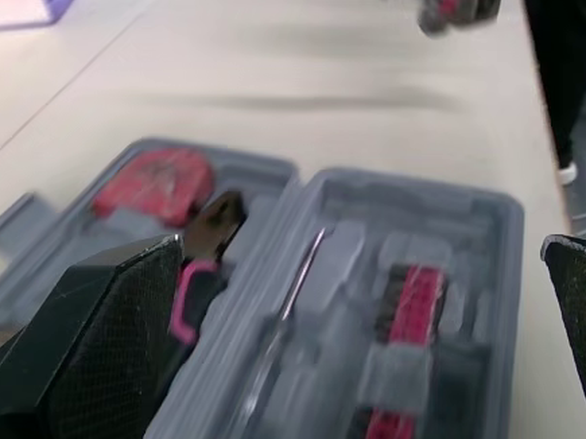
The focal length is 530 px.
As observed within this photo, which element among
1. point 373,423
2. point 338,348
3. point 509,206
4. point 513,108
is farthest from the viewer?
point 513,108

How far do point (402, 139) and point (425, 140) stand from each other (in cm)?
1.6

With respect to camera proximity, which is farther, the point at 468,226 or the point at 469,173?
the point at 469,173

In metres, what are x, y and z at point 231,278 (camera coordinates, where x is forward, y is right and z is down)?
(0.267, -0.031, 0.029)

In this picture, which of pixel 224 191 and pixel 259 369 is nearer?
pixel 259 369

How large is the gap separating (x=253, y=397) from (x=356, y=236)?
0.100m

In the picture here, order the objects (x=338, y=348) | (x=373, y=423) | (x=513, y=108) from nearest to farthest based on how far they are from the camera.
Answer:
(x=373, y=423), (x=338, y=348), (x=513, y=108)

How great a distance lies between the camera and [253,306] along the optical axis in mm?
250

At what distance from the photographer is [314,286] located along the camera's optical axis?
259mm

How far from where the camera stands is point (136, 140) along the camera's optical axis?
1.148 ft

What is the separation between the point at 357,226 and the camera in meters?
0.285

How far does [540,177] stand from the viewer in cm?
33.0

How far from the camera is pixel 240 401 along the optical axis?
220 mm

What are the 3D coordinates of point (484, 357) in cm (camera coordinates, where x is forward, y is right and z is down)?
(22.9, 8.3, 6.0)

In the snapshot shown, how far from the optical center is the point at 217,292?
0.856 ft

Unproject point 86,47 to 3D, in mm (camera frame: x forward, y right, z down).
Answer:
(510, -196, -164)

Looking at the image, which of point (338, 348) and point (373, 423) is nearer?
point (373, 423)

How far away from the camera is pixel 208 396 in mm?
218

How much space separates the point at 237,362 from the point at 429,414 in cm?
8.2

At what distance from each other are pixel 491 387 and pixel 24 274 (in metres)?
0.231

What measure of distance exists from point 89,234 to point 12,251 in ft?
0.126

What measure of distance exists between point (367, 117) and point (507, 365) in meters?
0.215

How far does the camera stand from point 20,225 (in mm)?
289
